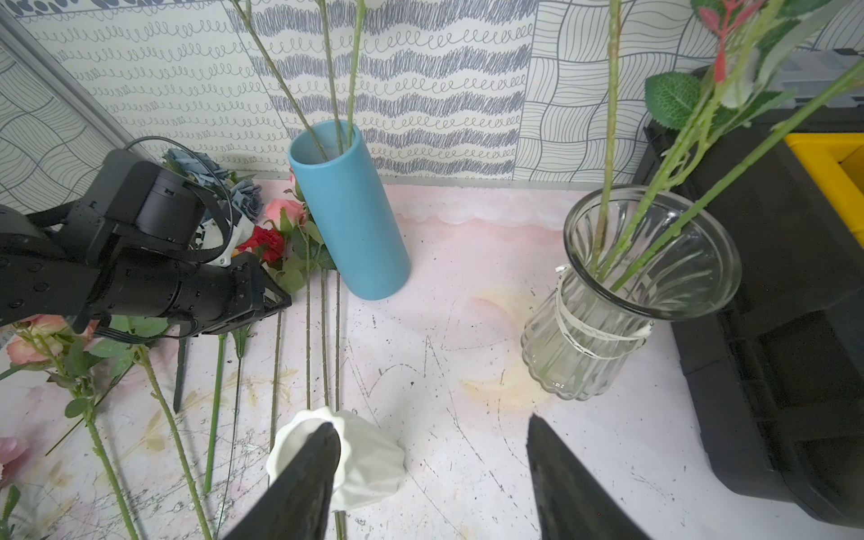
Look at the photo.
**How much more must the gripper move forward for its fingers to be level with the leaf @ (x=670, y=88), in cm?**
16.2

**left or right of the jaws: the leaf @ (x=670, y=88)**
right

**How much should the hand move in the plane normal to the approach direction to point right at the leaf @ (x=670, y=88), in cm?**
right 15.7, up 9.5

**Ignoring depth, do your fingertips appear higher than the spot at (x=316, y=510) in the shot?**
yes

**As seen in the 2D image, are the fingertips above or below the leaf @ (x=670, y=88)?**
below

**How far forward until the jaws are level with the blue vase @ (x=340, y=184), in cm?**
21.9

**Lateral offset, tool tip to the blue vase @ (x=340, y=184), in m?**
left 0.084

